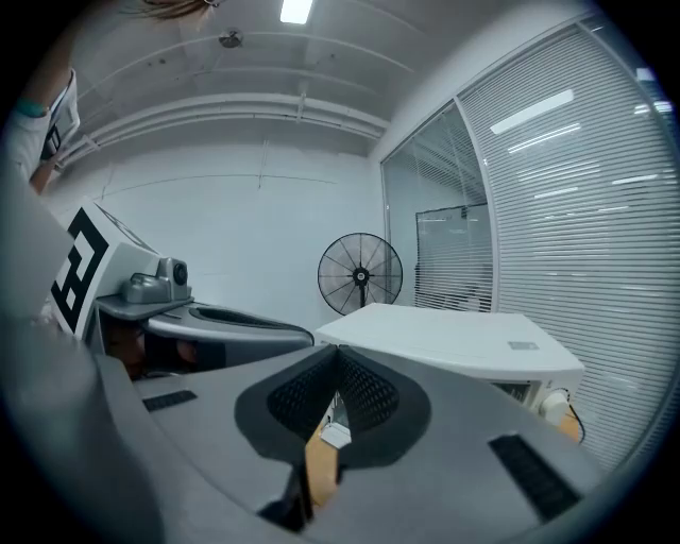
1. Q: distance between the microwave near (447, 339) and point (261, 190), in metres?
1.982 metres.
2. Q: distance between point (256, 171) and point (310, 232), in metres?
0.967 metres.
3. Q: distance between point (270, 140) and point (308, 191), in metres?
0.871 metres.
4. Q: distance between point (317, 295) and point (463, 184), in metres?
1.667 metres.
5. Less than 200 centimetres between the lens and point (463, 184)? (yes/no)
Yes.
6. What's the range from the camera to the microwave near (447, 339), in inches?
8.4 inches.
